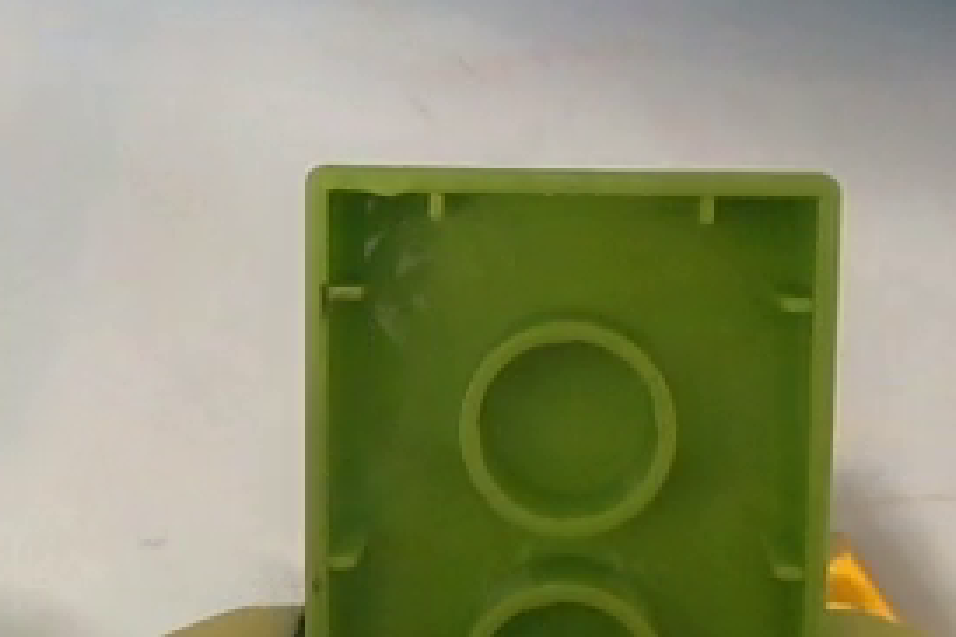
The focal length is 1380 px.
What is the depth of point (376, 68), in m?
0.231
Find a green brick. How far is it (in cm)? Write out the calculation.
Position in the image: (569, 369)
Edge pixels: (310, 601), (821, 605)
Span in pixels = sqrt((821 - 310)**2 + (605 - 601)**2) = 511 px
Physical span ~ 3.0 cm
Depth = focal length * physical span / span in pixels = 1380 * 3.0 / 511 = 8.1 cm
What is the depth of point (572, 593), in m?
0.079
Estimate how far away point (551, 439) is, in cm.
8.3
